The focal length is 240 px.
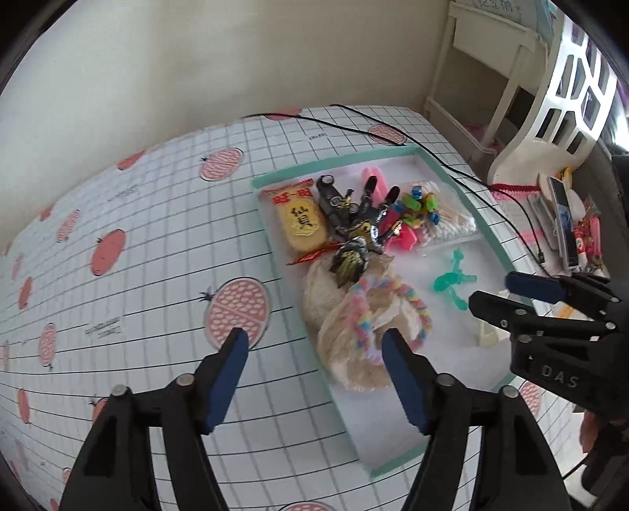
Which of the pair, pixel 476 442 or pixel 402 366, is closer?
pixel 402 366

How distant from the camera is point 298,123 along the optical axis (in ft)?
1.11

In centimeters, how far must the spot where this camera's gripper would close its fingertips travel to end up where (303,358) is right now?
7.1

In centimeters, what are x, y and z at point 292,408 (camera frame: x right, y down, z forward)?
(-1.7, 11.1, 17.1)

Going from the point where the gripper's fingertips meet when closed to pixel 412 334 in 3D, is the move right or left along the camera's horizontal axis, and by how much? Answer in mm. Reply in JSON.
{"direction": "right", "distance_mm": 74}

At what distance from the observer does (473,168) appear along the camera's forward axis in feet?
1.21

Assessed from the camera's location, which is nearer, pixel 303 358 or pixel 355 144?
pixel 303 358

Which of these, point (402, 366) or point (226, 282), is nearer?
point (402, 366)

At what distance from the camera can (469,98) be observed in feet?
1.32

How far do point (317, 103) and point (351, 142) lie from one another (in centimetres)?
20.5

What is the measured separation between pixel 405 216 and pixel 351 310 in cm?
10.6

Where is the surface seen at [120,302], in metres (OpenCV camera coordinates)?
(-0.214, 0.035, 0.204)

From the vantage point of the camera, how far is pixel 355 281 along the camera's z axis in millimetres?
181

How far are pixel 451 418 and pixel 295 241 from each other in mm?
178

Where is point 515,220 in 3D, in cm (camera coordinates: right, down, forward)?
(31.9, -7.9, 27.5)

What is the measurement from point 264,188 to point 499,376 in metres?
0.32

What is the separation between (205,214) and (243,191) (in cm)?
5.4

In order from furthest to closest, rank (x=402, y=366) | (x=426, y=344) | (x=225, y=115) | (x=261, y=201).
(x=225, y=115) → (x=261, y=201) → (x=426, y=344) → (x=402, y=366)

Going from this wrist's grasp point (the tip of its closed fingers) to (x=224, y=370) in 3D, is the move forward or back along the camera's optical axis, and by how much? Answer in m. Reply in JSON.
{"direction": "back", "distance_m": 0.052}

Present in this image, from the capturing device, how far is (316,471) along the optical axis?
5.75 inches

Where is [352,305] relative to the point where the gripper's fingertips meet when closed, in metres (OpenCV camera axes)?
(0.024, -0.013, 0.016)

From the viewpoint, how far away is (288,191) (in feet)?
0.76

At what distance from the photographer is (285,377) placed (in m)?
0.18

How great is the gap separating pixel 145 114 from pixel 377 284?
20.28 inches

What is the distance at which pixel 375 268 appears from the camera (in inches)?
7.21

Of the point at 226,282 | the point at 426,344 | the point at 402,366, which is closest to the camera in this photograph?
the point at 402,366

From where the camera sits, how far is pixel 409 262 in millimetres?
226
